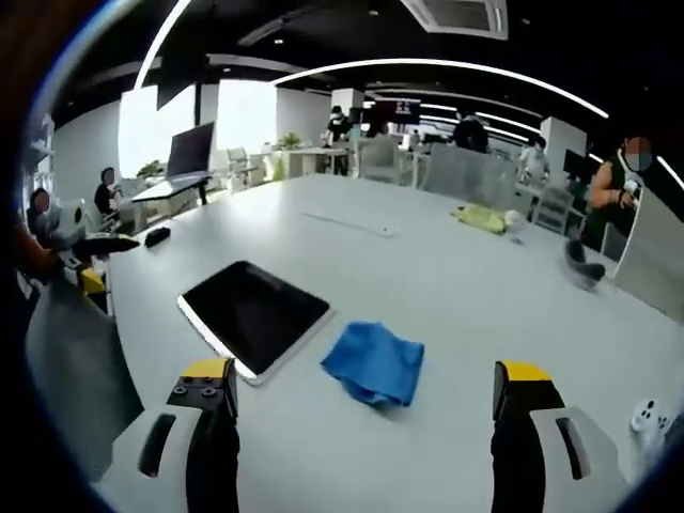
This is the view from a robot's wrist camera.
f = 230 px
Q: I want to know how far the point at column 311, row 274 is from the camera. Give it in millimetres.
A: Around 392mm.
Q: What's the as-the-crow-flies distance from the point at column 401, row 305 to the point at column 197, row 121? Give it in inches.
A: Looks like 45.6in.
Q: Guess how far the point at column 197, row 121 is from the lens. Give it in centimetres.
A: It's about 71.0cm away.
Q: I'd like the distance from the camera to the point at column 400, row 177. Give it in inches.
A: It's roughly 85.2in from the lens.
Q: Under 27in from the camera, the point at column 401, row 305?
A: yep
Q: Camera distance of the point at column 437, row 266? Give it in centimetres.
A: The camera is 43.4cm from the point at column 437, row 266.
